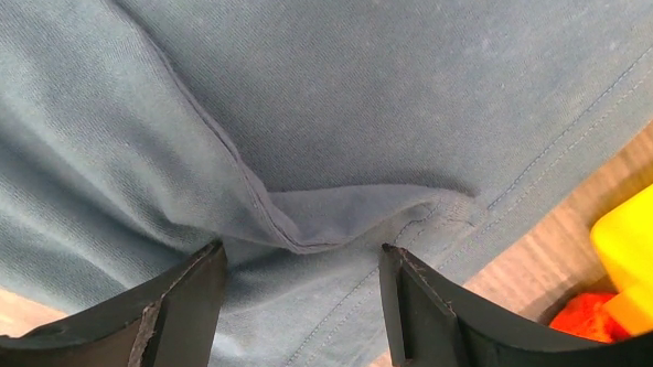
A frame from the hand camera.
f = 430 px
The gripper backs away from the yellow bin at (627, 235) by moving to the left.
Since the grey cloth at (310, 105) won't move, the yellow bin at (627, 235) must go to the left in the image to meet it.
In this shot, the vertical image direction of the grey cloth at (310, 105) with respect to the yellow bin at (627, 235) is up.
